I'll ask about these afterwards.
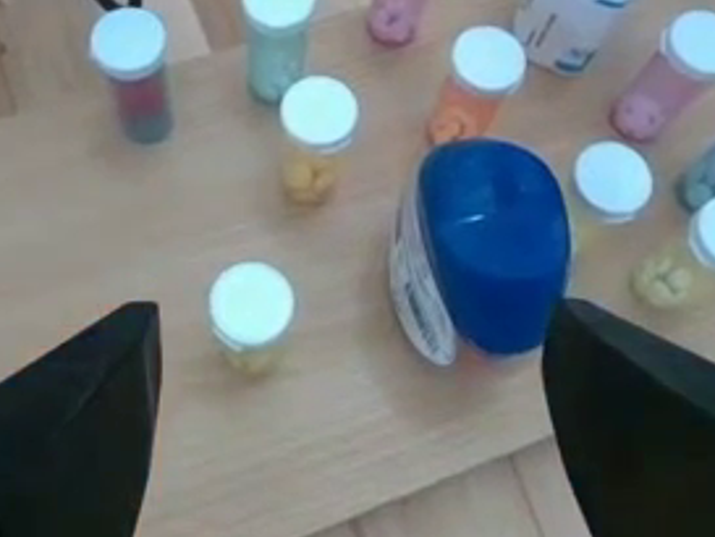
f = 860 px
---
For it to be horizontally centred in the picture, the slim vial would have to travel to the right.
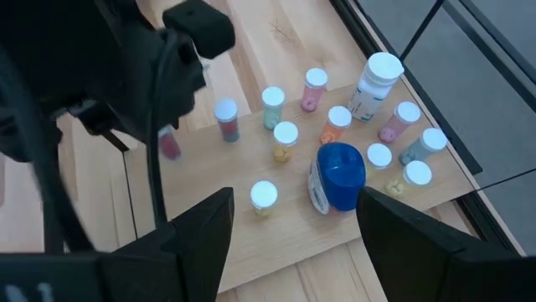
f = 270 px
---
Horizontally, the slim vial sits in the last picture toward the right.
